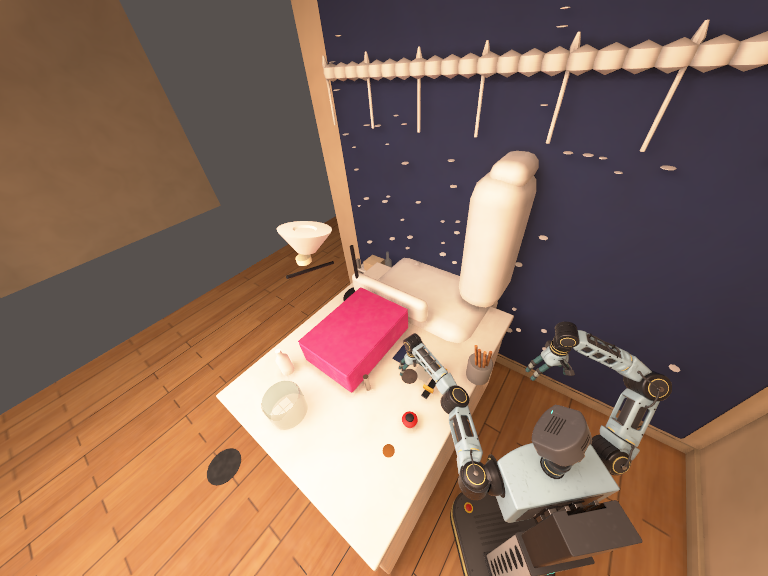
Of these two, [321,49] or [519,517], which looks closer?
[519,517]

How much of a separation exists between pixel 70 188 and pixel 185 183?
148.1 centimetres

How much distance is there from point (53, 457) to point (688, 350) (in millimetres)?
4325

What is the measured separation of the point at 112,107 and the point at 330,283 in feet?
13.85

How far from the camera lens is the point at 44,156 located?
372.7 cm

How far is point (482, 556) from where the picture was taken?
4.593 feet

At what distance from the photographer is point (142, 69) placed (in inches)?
163.78

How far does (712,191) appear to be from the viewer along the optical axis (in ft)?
3.42

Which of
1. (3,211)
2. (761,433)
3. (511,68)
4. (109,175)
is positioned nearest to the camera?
(511,68)

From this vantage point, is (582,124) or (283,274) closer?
(582,124)

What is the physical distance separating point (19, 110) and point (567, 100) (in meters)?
5.96

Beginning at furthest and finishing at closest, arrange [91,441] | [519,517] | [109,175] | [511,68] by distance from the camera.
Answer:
[109,175]
[91,441]
[511,68]
[519,517]

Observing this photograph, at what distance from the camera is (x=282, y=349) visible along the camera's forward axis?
1738 millimetres

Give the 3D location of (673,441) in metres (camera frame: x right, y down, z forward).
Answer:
(1.949, 1.033, 1.865)

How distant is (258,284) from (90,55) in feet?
12.67

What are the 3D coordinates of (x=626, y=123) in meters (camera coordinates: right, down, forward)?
(0.943, -0.640, 1.078)

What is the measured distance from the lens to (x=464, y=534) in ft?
4.81

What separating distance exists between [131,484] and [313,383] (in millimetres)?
1731

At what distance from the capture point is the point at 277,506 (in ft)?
5.99

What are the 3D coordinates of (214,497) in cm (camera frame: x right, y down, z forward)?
(-115.7, 143.0, 189.1)

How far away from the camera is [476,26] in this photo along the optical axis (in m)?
1.19

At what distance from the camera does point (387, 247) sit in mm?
2347

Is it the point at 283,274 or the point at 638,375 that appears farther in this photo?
the point at 283,274
